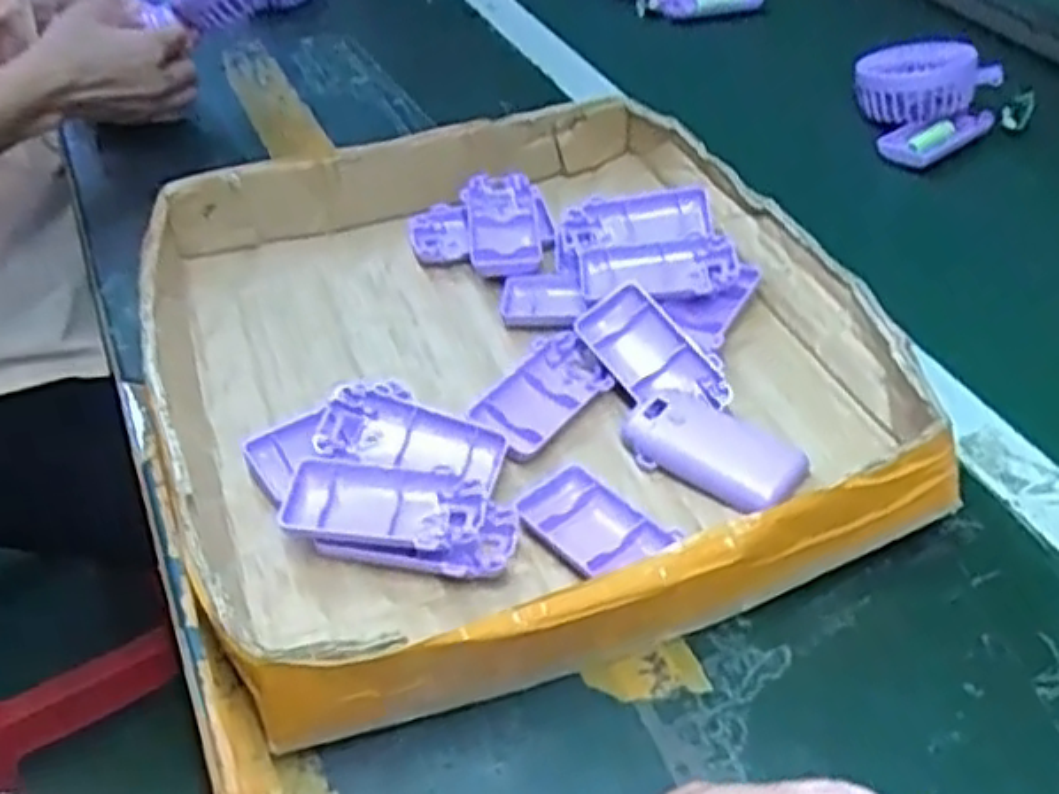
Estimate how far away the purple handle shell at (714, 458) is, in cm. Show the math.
Endpoints: (630, 412), (795, 490)
True size ≈ 9.4 cm
Size in the image = √((795 - 630)² + (490 - 412)²) = 183 px
Focal length ≈ 1050 px
Distance from the camera = focal length × true size / size in the image = 1050 × 9.4 / 183 = 53.9 cm
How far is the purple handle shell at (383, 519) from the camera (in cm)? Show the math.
Endpoints: (285, 498), (518, 538)
True size ≈ 11.5 cm
Size in the image = √((518 - 285)² + (538 - 498)²) = 236 px
Distance from the camera = focal length × true size / size in the image = 1050 × 11.5 / 236 = 51.2 cm
